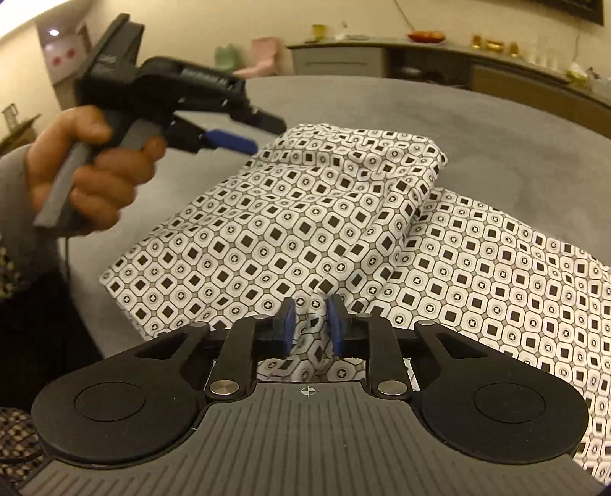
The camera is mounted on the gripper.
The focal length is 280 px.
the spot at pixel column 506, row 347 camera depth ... 14.5 cm
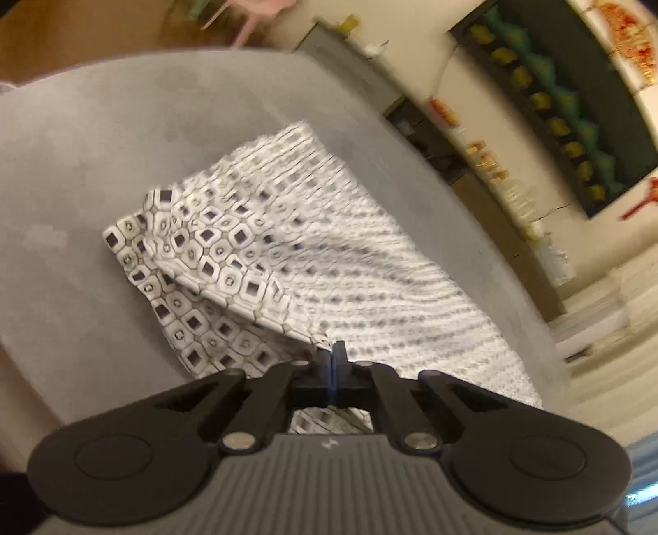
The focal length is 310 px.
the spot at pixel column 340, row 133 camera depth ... 40.7 cm
